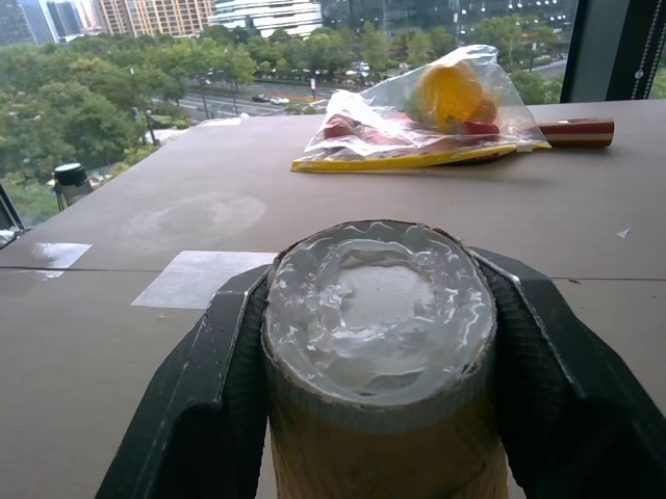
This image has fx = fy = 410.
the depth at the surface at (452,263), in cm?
roughly 8.1 centimeters

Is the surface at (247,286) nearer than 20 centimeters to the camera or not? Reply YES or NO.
YES

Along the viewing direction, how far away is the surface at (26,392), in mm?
roughly 189 millimeters

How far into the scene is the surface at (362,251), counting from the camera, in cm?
roughly 8.8 centimeters

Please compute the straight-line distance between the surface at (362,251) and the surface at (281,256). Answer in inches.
roughly 0.7 inches

